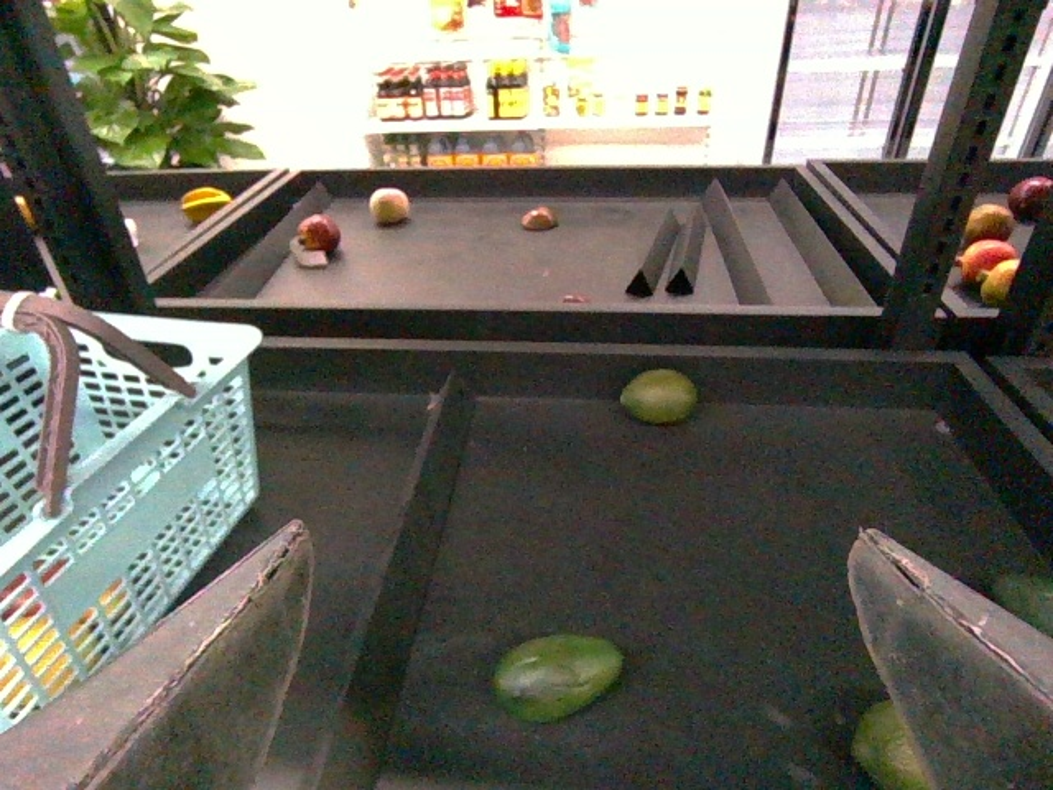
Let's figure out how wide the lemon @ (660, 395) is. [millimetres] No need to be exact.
approx. 91 mm
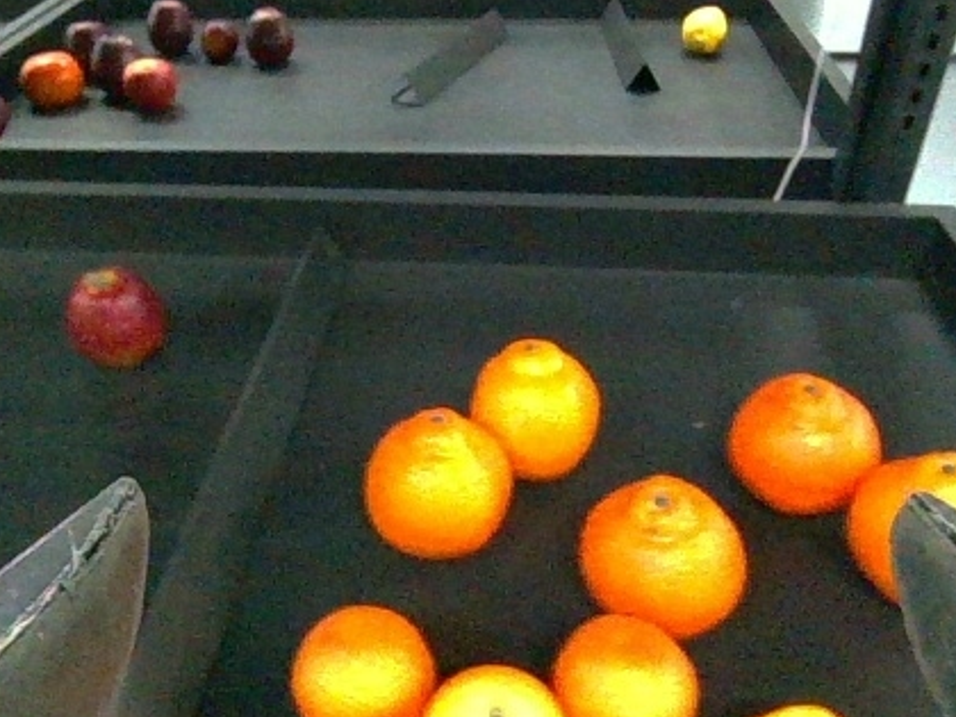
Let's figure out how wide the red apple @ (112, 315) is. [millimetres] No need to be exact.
approx. 79 mm
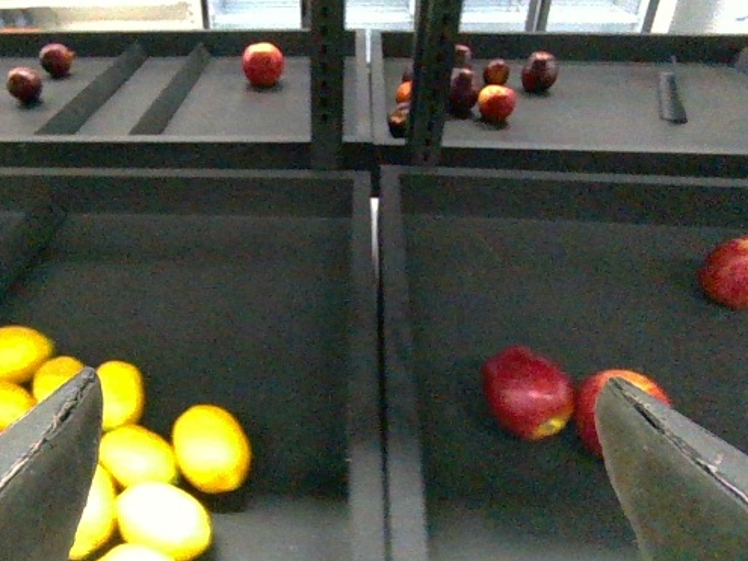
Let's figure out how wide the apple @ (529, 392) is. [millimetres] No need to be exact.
approx. 76 mm
